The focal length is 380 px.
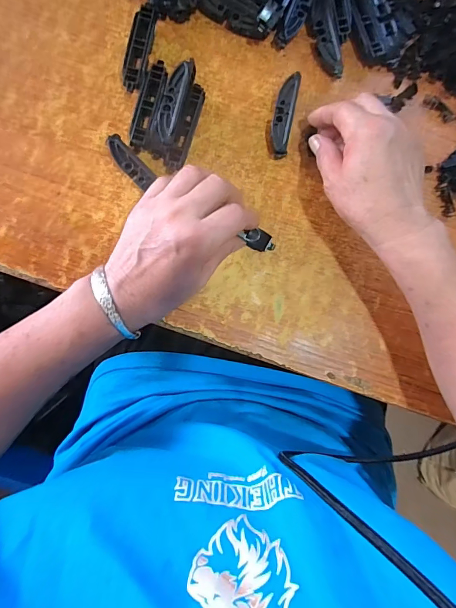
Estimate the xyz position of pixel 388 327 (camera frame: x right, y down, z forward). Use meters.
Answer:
(0.153, 0.021, 0.360)

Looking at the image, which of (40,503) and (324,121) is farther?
(324,121)

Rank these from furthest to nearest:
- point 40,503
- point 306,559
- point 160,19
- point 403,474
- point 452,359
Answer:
point 403,474
point 160,19
point 452,359
point 40,503
point 306,559

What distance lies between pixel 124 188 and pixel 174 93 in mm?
94

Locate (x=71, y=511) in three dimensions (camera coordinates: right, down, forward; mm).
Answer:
(-96, 127, 244)

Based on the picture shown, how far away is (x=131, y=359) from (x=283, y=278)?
0.628 ft

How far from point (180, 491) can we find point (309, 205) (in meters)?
0.26

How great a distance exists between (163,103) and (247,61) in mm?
105

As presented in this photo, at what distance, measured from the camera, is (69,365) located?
0.954 feet

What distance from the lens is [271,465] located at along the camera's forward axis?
10.61 inches

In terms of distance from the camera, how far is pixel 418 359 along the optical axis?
1.171ft

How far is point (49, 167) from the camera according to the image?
33.7 cm

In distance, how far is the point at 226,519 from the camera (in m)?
0.25

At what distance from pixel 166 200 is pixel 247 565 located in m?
0.24

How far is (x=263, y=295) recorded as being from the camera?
35.2 centimetres

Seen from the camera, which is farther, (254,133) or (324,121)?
(254,133)

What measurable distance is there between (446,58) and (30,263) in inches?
17.16

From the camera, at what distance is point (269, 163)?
351mm

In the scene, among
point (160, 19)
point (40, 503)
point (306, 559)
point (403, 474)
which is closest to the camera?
point (306, 559)

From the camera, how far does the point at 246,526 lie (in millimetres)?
245

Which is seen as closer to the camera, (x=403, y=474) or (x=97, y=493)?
(x=97, y=493)

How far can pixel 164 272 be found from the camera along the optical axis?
273 mm

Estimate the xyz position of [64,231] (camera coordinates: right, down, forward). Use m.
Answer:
(-0.146, -0.066, 0.338)
